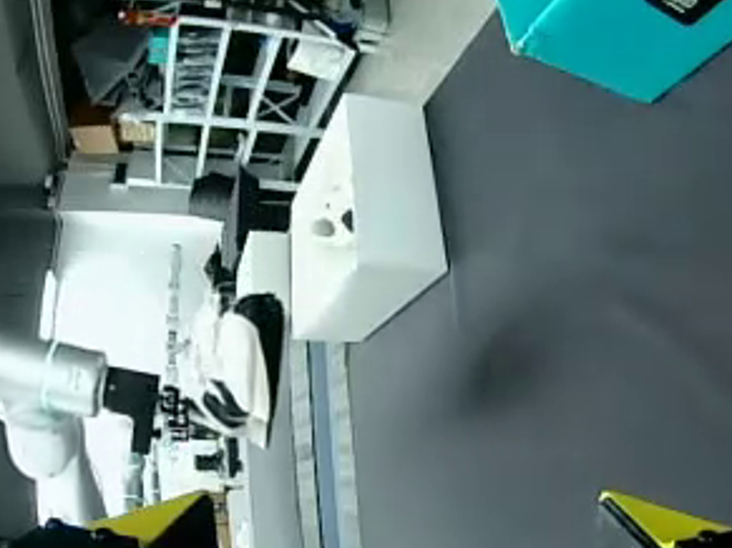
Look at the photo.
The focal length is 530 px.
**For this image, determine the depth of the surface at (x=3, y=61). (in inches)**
Depth: 124.3 inches.

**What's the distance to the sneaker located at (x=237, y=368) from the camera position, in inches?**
Approximately 20.5 inches.

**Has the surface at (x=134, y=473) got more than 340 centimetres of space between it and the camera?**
no

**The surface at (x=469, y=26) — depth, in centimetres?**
Somewhere near 228.1 centimetres.

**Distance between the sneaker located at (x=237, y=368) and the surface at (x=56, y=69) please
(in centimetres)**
approx 473.6 centimetres

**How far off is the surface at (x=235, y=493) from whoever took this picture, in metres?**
The depth is 4.270 metres.

